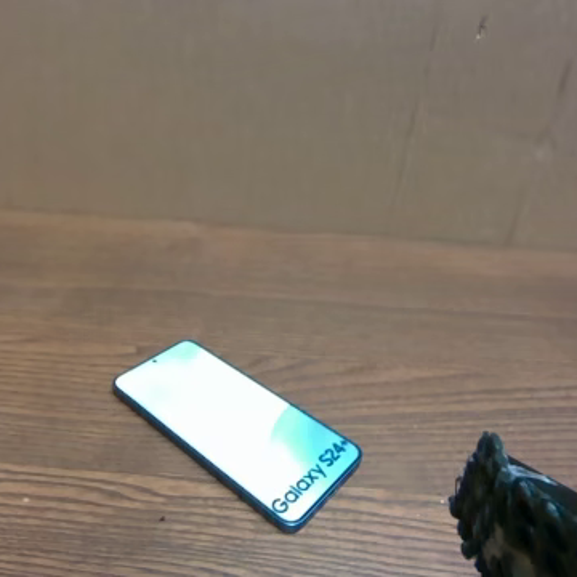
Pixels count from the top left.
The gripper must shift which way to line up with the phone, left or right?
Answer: right
